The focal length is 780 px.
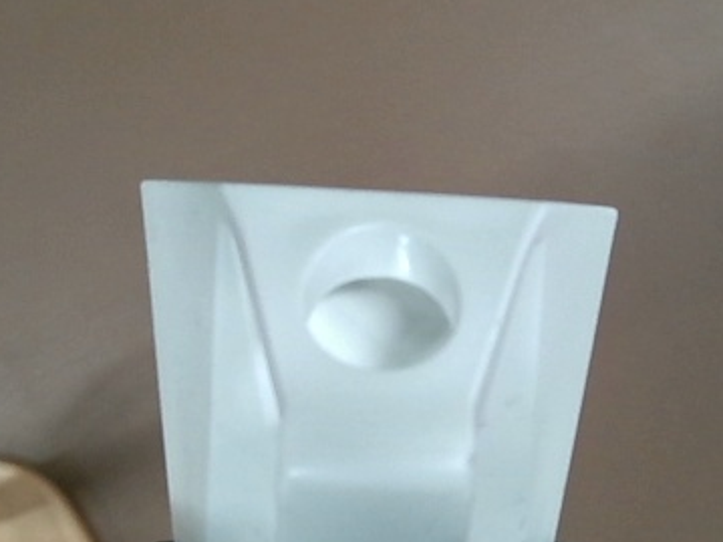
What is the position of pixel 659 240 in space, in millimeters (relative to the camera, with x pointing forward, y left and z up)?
(506, -198, 20)

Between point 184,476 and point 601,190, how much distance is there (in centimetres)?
43.5

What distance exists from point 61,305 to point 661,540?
42.3 centimetres

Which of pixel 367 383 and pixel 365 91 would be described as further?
pixel 365 91

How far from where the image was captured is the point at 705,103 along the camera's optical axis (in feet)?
1.66

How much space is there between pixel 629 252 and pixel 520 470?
1.377ft

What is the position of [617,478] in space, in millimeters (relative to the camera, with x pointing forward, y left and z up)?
(505, -171, -139)

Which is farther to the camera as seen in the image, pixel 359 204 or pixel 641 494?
pixel 641 494

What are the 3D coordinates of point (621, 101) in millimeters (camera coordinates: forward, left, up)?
(506, -171, 111)

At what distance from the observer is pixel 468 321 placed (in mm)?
110

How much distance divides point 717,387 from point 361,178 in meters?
0.28

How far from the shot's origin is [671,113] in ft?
1.66

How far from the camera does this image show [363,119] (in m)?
0.51

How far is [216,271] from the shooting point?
0.370ft

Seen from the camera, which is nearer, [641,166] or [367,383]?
[367,383]

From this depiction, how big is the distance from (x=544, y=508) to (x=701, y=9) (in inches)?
18.82

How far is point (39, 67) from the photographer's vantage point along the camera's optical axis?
50.6 centimetres

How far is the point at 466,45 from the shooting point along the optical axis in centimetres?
50.6

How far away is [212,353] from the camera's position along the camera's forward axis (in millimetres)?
115

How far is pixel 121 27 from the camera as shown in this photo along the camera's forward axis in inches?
19.94

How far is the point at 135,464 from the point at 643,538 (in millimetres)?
339
